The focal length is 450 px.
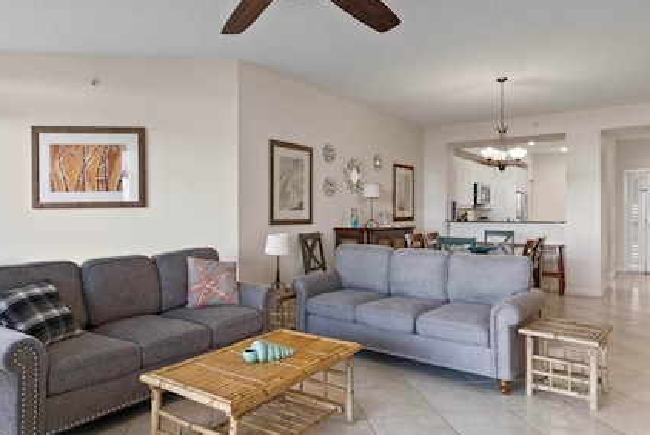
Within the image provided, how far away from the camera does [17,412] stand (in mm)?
2126

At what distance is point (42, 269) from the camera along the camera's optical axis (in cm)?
287

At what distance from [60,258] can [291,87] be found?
2918 mm

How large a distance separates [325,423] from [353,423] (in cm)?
16

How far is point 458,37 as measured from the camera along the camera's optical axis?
3.69 m

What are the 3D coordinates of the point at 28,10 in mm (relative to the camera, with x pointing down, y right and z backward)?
(-1463, -2095, -3026)

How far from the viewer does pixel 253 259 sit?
459cm

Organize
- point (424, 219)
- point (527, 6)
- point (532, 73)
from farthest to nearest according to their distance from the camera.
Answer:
point (424, 219) → point (532, 73) → point (527, 6)

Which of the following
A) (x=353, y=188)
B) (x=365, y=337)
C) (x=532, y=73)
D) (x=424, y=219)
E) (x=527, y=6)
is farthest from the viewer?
(x=424, y=219)

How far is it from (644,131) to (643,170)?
2.56 m

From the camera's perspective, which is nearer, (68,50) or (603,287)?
(68,50)

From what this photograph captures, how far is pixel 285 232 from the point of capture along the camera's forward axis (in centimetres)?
498

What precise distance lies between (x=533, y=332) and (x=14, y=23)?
14.3 ft

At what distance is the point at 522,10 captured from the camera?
10.4ft

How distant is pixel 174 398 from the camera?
2.98 m

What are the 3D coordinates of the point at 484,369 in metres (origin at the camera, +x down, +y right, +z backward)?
(1.04, 1.09, -3.18)

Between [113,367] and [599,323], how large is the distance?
16.0ft

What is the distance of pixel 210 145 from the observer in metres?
4.32

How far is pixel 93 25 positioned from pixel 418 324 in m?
3.37

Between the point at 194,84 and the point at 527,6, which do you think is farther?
the point at 194,84

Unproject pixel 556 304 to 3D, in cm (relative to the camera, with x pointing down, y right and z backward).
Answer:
(112, 299, -602)

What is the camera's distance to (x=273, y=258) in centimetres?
483

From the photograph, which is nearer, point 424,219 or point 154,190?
point 154,190
